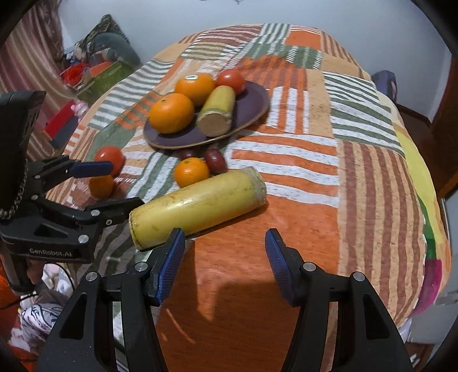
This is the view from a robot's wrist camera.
Input: In image coordinates, must the long yellow fruit at (207, 203) move up or down to reach the large orange at (172, 112)?
Options: up | down
Output: up
Input: How do I get the long yellow fruit at (207, 203) to the location of the tomato at (231, 78)? Answer in camera directions: left/right, up/down, forward/back.
Options: right: 2 centimetres; up: 18 centimetres; forward: 10 centimetres | left: 2 centimetres; down: 18 centimetres; forward: 10 centimetres | left: 2 centimetres; up: 18 centimetres; forward: 10 centimetres | right: 2 centimetres; down: 18 centimetres; forward: 10 centimetres
Output: right: 2 centimetres; up: 18 centimetres; forward: 10 centimetres
Input: Can you tell whether the large orange at (172, 112) is farther from the camera or closer to it than the long yellow fruit at (207, 203)?
Options: farther | closer
Output: farther
